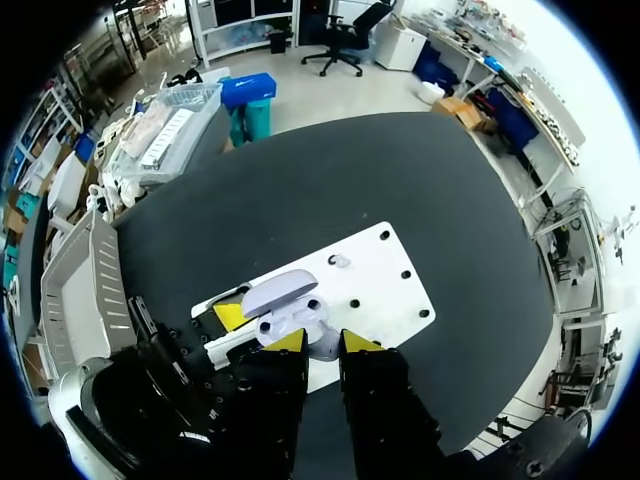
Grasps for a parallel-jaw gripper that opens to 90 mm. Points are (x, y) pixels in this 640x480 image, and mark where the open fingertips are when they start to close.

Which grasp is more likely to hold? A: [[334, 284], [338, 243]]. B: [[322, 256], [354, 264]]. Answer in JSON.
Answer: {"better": "B", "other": "blocked"}

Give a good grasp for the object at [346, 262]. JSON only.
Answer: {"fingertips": [[317, 254], [358, 271]]}

